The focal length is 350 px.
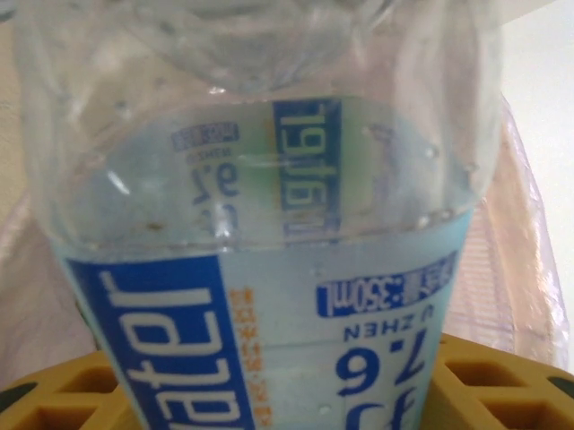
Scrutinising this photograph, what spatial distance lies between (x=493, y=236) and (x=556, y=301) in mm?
53

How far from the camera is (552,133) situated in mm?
337

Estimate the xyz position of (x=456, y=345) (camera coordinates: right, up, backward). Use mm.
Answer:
(38, -29, -76)

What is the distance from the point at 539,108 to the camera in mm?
330

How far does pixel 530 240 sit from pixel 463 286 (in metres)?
0.05

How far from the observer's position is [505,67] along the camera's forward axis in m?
0.33

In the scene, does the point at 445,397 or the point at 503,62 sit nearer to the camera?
the point at 445,397

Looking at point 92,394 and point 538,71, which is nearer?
point 92,394

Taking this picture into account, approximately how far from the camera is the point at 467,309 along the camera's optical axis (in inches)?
9.61

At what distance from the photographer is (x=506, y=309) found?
226 millimetres

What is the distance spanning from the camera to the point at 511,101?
0.34 metres

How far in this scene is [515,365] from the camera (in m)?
0.07

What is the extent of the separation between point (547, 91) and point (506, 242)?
196 millimetres

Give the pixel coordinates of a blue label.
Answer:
[213,309]

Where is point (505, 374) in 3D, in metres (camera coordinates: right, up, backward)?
(0.042, -0.031, -0.066)

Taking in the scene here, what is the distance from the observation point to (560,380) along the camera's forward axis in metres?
0.06

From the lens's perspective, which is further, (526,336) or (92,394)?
(526,336)

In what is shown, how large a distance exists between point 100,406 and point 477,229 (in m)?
0.23
